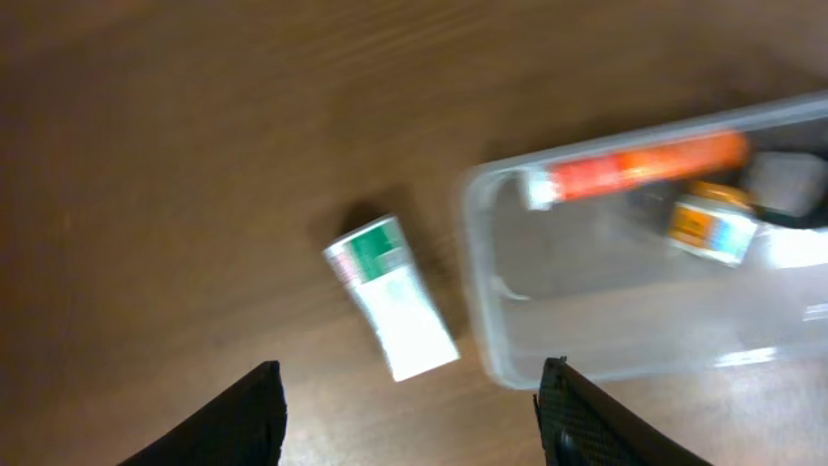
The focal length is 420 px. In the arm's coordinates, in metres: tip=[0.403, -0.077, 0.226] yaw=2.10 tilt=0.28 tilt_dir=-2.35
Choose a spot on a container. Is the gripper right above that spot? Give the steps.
Container: pixel (590, 295)
Spot straight below the gripper: (437, 223)
Offset right in the image ~ 0.121 m
Offset up in the image ~ -0.055 m
Image right, in the arm's axes = (cos(yaw), sin(yaw)) = (cos(2.10), sin(2.10)) = (-0.505, 0.863)
Image up, in the arm's axes = (-sin(yaw), cos(yaw)) = (-0.863, -0.505)
Move = offset right * image right + offset up * image up = 0.121 * (-0.505, 0.863) + (-0.055) * (-0.863, -0.505) = (-0.014, 0.132) m
Goal = tip + move = (0.403, -0.077) + (-0.014, 0.132) = (0.389, 0.055) m
Length of the move = sqrt((-0.014)**2 + 0.132**2) = 0.133 m
Lined up (within 0.02 m)? 0.133 >= 0.02, so no
